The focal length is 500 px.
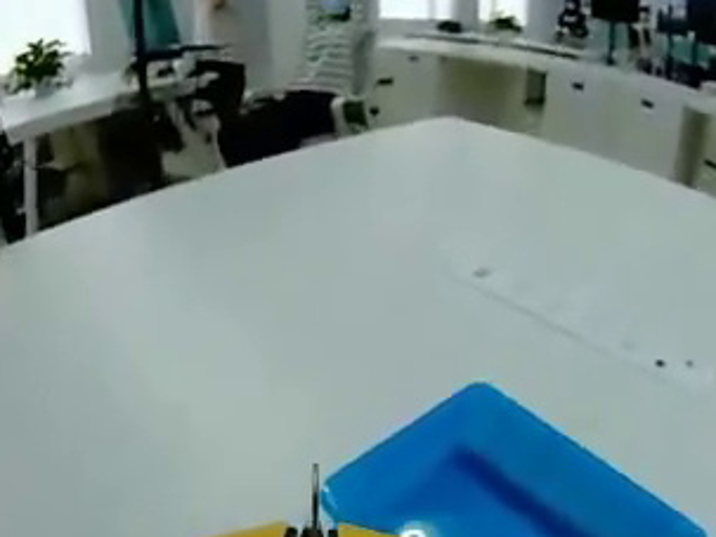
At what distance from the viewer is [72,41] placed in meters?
3.33

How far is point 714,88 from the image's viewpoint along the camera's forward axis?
10.678ft

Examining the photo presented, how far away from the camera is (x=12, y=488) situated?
252 millimetres

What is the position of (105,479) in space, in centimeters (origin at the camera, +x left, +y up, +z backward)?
(16.0, -13.6, -27.2)

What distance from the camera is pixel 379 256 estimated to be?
0.53 meters

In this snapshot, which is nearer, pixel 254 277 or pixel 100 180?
pixel 254 277

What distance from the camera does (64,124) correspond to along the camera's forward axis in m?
1.74

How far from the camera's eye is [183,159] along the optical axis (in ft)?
7.45

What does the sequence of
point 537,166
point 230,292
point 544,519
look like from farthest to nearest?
point 537,166, point 230,292, point 544,519

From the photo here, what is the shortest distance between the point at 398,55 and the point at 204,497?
329.4cm

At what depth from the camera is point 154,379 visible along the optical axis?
0.36m

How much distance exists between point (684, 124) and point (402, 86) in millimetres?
1842

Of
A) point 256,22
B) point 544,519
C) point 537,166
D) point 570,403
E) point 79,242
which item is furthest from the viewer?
point 256,22

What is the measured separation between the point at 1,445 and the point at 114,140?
245.6 centimetres

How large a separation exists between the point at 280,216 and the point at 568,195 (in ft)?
1.38

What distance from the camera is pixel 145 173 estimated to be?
2.35m

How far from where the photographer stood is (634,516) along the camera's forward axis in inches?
8.34

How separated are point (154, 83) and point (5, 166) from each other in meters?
1.42

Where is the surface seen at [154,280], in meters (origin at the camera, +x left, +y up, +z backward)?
(0.210, -0.012, -0.489)

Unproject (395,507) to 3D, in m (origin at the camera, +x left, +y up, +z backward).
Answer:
(-0.024, -0.136, -0.263)

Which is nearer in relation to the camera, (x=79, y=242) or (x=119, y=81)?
(x=79, y=242)

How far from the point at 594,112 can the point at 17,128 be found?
8.723 ft

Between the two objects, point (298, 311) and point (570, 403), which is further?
point (298, 311)
